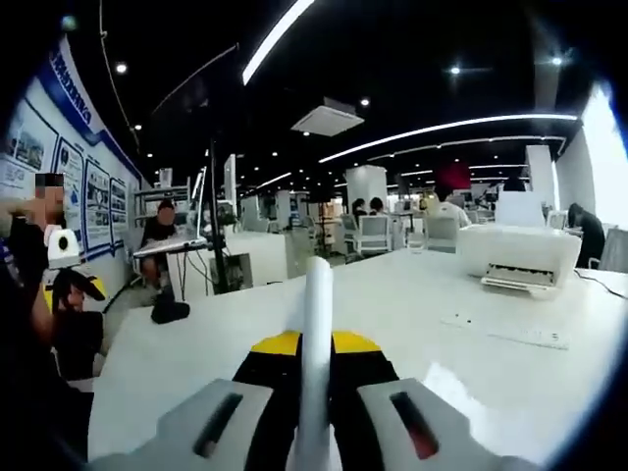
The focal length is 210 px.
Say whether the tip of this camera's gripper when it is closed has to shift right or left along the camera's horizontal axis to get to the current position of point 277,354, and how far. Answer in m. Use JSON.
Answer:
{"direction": "left", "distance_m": 0.028}

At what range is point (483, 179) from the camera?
14.176 ft

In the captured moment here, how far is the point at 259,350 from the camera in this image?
0.08 metres

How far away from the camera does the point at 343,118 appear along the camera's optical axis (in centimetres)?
291.7

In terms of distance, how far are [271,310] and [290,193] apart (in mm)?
5101

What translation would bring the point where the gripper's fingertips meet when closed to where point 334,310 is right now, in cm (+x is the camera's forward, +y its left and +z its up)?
(28.8, -3.0, -9.7)

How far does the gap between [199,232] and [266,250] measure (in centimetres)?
140.8

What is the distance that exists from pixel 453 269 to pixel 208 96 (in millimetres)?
1066

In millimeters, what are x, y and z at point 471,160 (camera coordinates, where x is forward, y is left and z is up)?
(4403, -4553, 2267)

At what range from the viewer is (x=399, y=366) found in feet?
0.72

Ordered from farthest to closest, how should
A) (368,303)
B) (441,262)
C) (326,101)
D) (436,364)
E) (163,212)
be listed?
(326,101) > (163,212) > (441,262) > (368,303) > (436,364)

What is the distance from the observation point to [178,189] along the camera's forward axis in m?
3.86

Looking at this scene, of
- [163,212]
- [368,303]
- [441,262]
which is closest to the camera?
[368,303]

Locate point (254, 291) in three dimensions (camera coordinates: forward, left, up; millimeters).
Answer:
(536, 164, -146)

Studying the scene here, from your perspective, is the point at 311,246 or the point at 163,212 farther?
the point at 311,246

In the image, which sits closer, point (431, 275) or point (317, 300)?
point (317, 300)

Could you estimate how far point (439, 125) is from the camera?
10.012 feet

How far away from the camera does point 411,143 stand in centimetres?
453.8

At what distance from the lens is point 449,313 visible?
327mm

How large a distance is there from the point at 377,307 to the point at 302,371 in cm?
36.9

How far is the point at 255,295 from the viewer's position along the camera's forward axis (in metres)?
0.51

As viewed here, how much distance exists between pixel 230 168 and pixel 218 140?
9.807ft

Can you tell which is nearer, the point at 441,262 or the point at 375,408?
the point at 375,408

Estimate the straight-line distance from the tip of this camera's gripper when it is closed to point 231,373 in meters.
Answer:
0.20

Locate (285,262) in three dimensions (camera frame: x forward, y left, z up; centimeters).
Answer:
(210.6, 30.4, -24.8)

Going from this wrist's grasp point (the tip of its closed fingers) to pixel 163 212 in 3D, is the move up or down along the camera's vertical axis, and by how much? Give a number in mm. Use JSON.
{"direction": "up", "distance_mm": 367}

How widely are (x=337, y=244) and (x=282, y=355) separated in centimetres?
455.2
